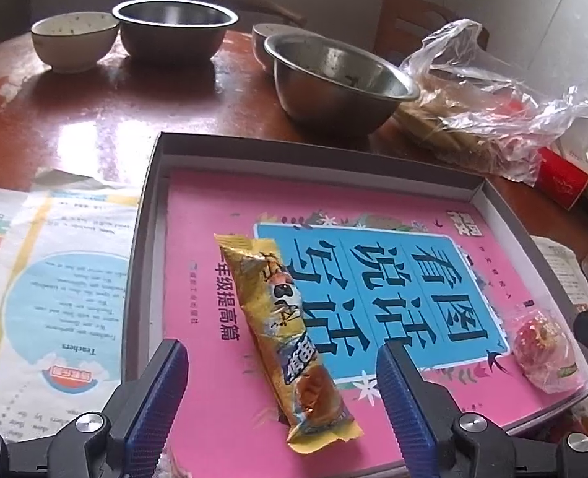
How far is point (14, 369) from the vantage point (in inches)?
5.67

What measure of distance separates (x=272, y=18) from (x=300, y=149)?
3.569 feet

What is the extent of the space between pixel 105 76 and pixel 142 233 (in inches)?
11.83

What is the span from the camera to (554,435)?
171 millimetres

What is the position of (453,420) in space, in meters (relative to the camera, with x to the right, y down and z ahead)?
(0.037, 0.042, 0.076)

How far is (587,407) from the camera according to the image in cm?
21.9

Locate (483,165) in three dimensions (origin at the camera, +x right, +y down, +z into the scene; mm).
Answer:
(242, -95, 441)

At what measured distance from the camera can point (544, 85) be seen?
88.4 centimetres

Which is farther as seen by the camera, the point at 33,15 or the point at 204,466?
the point at 33,15

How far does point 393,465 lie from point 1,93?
48.4cm

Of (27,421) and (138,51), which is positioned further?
(138,51)

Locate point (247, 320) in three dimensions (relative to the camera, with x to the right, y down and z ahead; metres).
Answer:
(-0.023, 0.040, 0.184)

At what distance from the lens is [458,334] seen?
0.230 meters

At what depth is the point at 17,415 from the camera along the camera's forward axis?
13.0 centimetres

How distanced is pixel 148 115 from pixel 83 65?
0.453 feet

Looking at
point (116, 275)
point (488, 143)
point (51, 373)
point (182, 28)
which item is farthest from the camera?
point (488, 143)

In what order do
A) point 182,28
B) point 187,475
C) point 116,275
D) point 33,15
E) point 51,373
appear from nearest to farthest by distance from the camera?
point 187,475 → point 51,373 → point 116,275 → point 182,28 → point 33,15

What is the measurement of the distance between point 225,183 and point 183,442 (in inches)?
7.04

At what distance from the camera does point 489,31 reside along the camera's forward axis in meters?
1.062

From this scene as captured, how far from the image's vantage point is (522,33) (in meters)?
0.928

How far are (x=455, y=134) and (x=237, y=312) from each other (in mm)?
350

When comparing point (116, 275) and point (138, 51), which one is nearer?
point (116, 275)

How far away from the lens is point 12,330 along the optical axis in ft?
0.515
